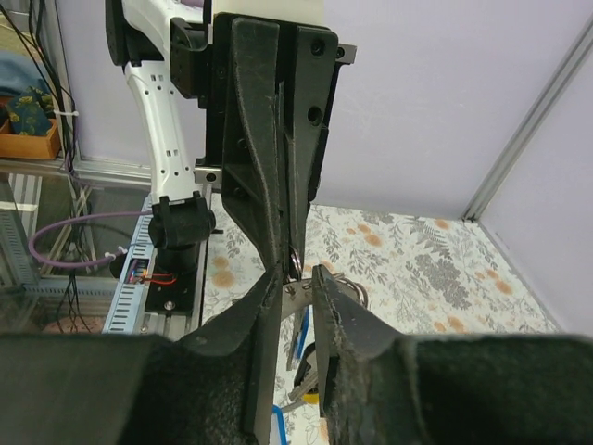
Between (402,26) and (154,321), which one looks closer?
(154,321)

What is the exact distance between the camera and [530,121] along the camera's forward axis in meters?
0.852

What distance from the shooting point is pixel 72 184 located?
0.751 metres

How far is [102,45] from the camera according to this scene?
65.3 cm

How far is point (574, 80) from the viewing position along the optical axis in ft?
2.530

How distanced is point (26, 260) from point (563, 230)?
1039 mm

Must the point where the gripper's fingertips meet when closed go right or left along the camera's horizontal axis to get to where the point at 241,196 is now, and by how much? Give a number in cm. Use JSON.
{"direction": "left", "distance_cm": 3.3}

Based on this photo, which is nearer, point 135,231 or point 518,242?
point 135,231

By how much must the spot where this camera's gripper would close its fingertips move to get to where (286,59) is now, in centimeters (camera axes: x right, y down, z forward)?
(-0.6, -10.2, 3.1)

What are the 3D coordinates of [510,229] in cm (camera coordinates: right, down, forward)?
(53.5, 0.7, 91.4)

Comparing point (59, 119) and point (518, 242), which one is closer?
point (59, 119)

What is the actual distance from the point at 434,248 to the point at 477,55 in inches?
16.72

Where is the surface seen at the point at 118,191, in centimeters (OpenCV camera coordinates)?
(-39.0, -7.6, 77.5)

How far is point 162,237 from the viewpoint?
1.723 feet

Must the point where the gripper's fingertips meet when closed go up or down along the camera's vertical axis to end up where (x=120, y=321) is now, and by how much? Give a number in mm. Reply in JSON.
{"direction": "down", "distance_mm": 118}

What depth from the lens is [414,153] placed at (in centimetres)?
89.2

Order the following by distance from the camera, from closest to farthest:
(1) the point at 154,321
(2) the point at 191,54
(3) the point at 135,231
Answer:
(2) the point at 191,54 < (1) the point at 154,321 < (3) the point at 135,231

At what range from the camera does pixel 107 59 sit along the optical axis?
2.198 ft

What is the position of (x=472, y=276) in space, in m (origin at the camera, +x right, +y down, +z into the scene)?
(0.380, 0.110, 0.795)

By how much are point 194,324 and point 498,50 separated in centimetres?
80.1

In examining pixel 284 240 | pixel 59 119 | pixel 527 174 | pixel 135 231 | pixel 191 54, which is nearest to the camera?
pixel 284 240

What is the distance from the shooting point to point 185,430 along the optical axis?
0.036 m

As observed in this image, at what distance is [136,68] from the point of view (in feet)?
1.570

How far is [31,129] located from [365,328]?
91.6 centimetres

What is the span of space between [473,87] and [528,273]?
446 mm

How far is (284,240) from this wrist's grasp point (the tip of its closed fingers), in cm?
2.2

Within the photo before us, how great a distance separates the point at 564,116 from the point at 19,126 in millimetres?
1169
